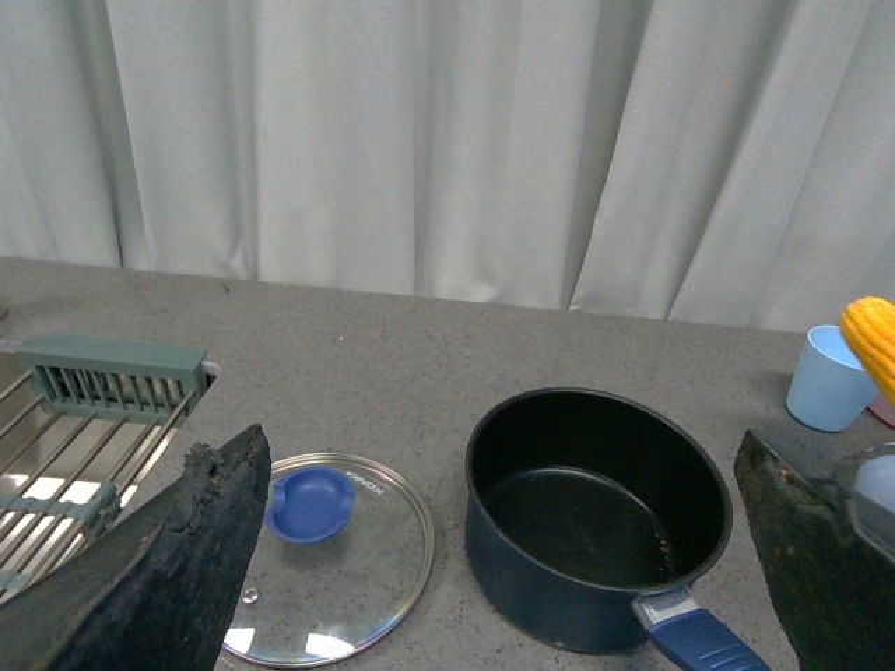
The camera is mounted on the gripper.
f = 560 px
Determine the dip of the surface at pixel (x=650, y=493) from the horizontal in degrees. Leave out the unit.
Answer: 84
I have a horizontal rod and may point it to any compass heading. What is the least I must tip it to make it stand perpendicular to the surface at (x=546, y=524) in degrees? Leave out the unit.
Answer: 88
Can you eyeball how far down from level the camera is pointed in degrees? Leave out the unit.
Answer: 33
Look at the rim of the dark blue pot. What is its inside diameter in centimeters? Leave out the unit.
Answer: 16
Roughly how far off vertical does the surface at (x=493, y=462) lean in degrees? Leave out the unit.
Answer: 3
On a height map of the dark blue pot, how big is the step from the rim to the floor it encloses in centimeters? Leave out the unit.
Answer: 8
